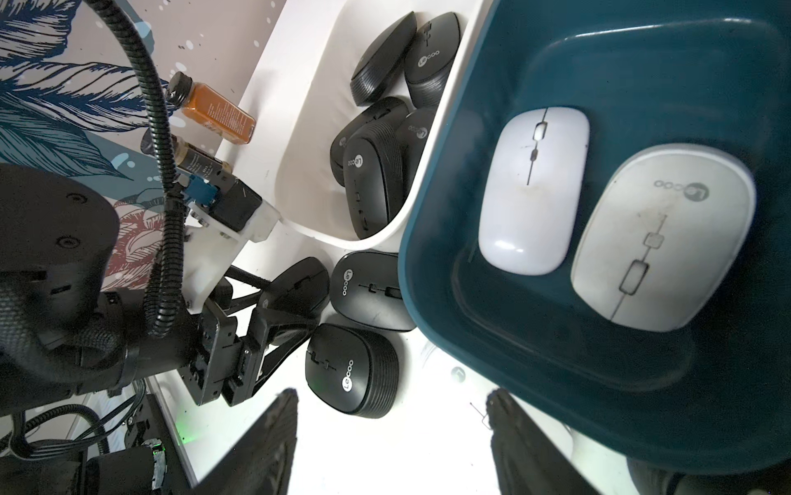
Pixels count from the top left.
<question>The teal bin @ (668, 71) gets reached by a sideways scan starting at the image centre if the scan goes which way, right or left?</question>
<answer>right</answer>
<question>If the black mouse @ (363, 281) slides right in the image, does the sideways gap between it and the white mouse @ (531, 196) get smaller?</question>
<answer>yes</answer>
<question>Which side of the black mouse @ (363, 281) is the midpoint between the white mouse @ (531, 196) and the black mouse @ (363, 281), right or left?</question>
<answer>right</answer>
